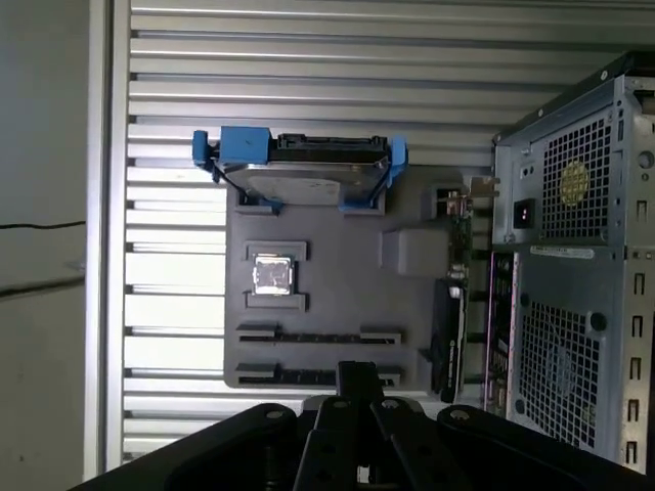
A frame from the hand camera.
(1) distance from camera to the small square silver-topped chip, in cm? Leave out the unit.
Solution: 35.5
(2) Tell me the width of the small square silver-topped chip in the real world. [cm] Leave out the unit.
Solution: 3.4
